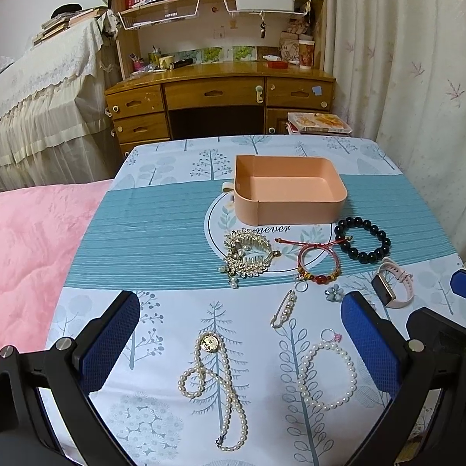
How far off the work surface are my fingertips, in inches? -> 5.8 in
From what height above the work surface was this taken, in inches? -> 10.5 in
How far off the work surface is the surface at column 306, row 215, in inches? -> 0.7 in
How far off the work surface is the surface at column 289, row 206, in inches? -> 1.5 in
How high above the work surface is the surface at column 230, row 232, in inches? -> 0.0 in
